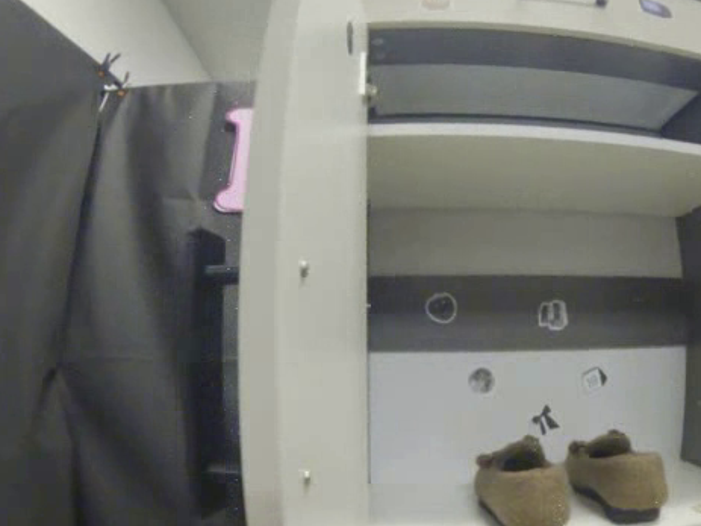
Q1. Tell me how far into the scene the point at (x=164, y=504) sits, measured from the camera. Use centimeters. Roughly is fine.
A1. ~86 cm

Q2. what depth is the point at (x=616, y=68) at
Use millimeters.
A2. ~494 mm

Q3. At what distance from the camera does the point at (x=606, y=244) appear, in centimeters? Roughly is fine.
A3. ~67 cm

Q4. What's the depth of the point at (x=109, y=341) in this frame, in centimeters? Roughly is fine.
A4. ~95 cm

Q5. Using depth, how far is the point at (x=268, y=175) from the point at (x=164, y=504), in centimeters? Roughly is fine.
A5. ~98 cm

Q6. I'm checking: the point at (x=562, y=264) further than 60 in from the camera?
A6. No

